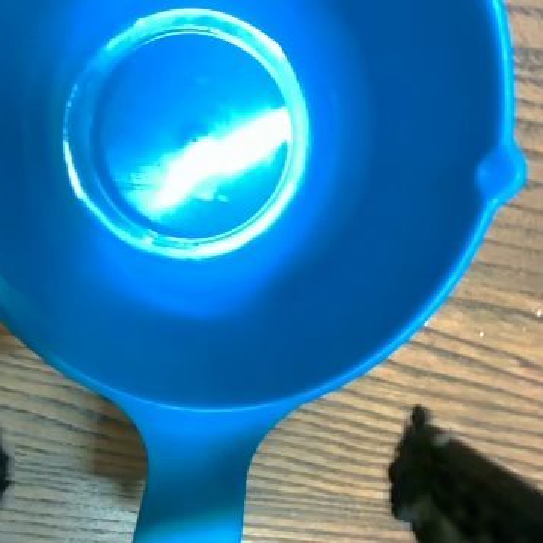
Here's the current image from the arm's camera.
Q: From the fingertips, how would one move along the gripper's axes to arrive at the blue scoop? No need to be exact.
A: 0 cm to the right, 4 cm up, 4 cm forward.
